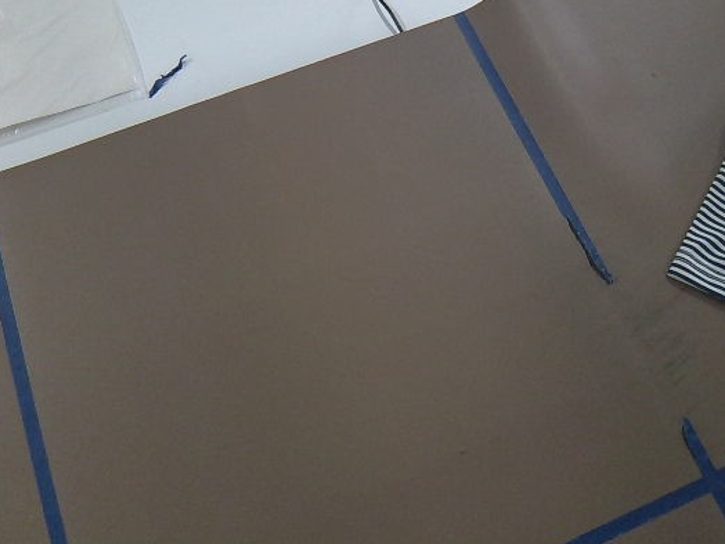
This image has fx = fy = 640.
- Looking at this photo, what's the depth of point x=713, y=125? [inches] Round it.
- Around 19 inches.
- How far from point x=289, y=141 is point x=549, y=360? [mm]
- Around 254 millimetres.
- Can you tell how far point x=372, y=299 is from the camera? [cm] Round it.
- Around 46 centimetres.
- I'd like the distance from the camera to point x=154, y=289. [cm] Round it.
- Around 47 centimetres.
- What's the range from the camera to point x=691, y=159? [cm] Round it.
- Around 48 centimetres.
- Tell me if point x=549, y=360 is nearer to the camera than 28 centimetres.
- No.
